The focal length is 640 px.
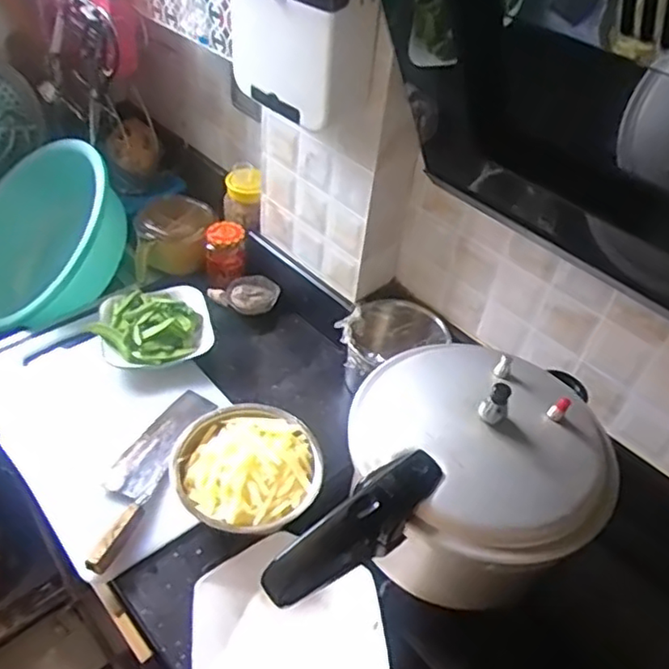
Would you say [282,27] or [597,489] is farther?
[282,27]

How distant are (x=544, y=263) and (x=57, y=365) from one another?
74.3 cm

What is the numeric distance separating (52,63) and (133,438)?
690 mm

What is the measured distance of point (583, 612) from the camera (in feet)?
2.334

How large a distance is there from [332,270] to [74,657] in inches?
41.41

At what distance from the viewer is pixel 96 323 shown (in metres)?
1.022

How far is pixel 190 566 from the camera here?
2.602 ft

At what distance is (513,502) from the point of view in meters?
0.596

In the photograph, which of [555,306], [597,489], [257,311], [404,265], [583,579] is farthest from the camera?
[257,311]

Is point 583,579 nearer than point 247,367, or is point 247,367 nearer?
point 583,579

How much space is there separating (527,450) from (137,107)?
3.604 feet

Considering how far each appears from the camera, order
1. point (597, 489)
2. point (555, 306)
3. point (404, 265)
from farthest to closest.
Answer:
point (404, 265) > point (555, 306) > point (597, 489)

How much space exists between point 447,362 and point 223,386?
0.440 m

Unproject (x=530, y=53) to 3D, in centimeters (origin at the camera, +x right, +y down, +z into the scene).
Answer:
(22.6, -32.5, 75.3)

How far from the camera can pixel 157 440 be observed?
0.890 meters

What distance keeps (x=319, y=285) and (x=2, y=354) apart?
53.4 centimetres

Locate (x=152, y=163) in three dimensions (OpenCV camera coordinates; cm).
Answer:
(-37.7, -35.4, 130.5)

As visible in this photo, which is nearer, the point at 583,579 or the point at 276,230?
the point at 583,579

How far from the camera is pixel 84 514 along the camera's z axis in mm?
810

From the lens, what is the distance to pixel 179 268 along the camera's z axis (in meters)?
1.141

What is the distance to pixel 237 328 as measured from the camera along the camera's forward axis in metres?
1.115

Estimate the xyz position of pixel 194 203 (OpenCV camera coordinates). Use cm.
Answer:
(-26.1, -24.4, 117.9)

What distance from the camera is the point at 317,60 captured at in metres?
0.728
